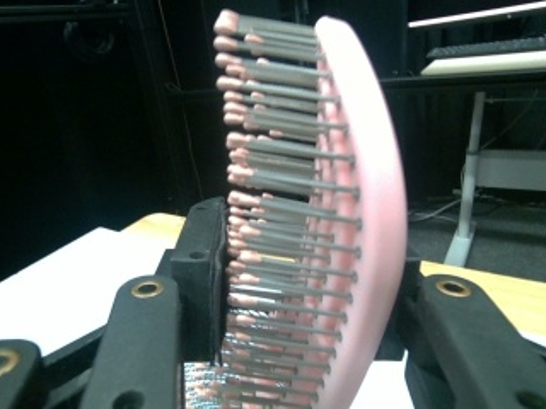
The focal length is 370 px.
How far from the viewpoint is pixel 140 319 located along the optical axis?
6.0cm

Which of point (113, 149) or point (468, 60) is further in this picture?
point (113, 149)

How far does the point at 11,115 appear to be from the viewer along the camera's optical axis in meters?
0.99

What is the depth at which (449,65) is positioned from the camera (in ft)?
3.59

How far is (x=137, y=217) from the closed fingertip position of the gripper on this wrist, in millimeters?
1402

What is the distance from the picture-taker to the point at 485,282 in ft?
1.20

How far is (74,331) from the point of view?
32.8 cm

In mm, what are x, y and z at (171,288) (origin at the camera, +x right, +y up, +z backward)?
(-19, -16, -69)

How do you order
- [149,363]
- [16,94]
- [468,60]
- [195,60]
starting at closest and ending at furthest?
[149,363] < [16,94] < [468,60] < [195,60]

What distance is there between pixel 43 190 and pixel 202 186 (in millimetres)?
583

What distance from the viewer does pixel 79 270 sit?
423mm

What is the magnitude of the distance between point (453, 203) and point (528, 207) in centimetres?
34.3

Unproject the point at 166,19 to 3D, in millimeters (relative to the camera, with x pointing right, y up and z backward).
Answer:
(-360, 624, -1221)

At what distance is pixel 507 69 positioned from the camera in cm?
90.7

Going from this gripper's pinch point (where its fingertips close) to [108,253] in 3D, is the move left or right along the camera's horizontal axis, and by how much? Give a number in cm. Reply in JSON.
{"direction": "left", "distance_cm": 20.9}

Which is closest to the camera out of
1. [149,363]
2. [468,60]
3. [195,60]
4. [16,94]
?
[149,363]

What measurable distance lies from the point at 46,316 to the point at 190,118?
3.665 feet

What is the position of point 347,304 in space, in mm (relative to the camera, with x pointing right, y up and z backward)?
(14, -19, -73)

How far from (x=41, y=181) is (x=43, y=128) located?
16.1 cm

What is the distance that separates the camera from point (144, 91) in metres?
1.29

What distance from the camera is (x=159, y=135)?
1338 millimetres

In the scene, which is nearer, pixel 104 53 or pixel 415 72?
pixel 104 53

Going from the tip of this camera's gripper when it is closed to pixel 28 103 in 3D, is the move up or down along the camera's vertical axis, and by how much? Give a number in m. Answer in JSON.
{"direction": "up", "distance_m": 0.303}

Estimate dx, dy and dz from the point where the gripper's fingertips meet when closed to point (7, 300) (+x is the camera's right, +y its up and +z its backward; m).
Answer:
(-0.286, -0.097, -0.265)

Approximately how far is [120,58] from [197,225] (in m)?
1.37

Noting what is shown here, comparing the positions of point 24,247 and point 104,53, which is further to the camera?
point 104,53

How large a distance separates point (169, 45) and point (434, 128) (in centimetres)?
117.3
